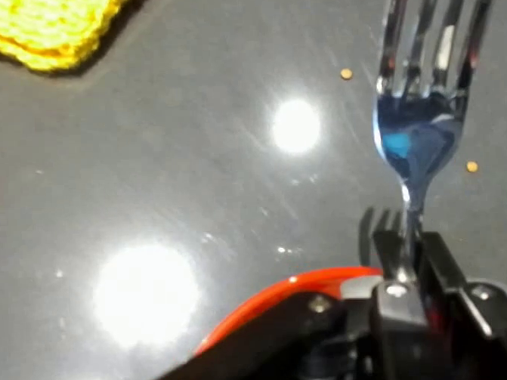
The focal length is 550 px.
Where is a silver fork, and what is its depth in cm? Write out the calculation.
Location: (419, 112)
Opposite edges: (377, 92), (465, 113)
Apparent size = √((465 − 377)² + (113 − 92)²) = 90 px
Real size ≈ 2.5 cm
Depth = focal length × real size ÷ apparent size = 550 × 2.5 ÷ 90 = 15.3 cm
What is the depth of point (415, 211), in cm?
16.1
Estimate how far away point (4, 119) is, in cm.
25.4
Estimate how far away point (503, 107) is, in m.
0.294
